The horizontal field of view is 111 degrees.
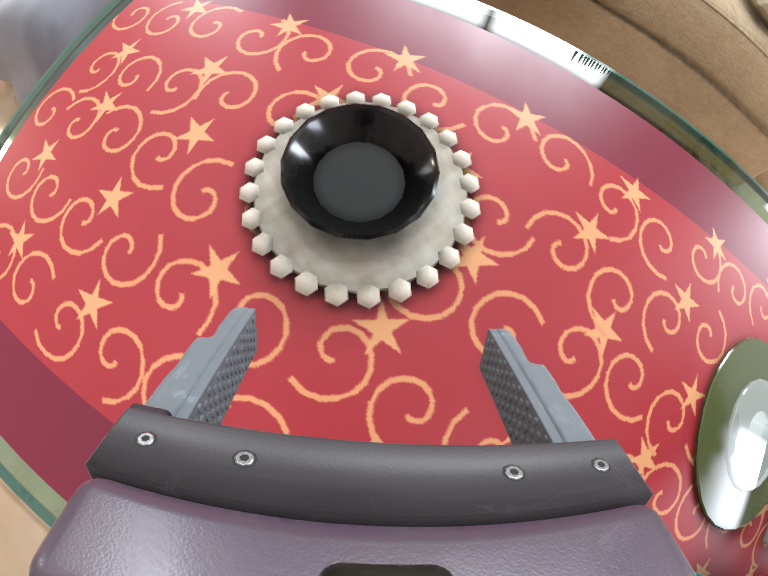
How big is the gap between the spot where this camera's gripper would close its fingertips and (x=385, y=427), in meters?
0.09

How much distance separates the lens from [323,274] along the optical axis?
0.802 feet

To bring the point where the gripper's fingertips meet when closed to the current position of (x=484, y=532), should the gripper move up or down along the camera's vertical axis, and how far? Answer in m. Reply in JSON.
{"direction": "down", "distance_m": 0.017}

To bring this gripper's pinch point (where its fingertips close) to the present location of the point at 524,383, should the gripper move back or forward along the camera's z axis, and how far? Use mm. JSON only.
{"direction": "back", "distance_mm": 40}

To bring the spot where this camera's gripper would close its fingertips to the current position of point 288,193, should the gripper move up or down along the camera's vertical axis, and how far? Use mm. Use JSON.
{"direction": "up", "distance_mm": 78}

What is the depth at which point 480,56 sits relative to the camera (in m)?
0.30

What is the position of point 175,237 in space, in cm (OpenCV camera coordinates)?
(-14.3, -3.5, 24.5)

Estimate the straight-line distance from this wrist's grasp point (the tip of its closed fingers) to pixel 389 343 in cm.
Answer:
8.1

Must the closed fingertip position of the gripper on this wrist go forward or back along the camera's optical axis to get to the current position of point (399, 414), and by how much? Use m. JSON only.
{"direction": "forward", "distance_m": 0.071}

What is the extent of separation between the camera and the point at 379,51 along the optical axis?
0.29 m

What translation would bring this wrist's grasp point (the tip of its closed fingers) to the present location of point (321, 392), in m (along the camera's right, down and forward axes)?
(-0.033, 0.041, 0.070)

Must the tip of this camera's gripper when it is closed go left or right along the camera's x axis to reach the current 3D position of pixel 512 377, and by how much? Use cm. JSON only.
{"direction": "right", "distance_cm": 5.0}

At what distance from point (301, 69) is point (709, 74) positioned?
87.5 cm

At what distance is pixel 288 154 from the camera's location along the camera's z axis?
9.20 inches

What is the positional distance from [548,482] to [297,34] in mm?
363

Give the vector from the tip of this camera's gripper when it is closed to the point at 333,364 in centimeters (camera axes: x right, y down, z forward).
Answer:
(-2.5, 2.5, 7.4)

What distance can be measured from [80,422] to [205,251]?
6.13 inches

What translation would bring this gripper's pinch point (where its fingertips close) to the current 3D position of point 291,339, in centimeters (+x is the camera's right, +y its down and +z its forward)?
(-5.2, 1.0, 7.5)

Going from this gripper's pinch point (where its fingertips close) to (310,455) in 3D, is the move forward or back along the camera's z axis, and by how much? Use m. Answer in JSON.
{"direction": "back", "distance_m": 0.094}

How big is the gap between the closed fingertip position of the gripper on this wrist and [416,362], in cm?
8.6
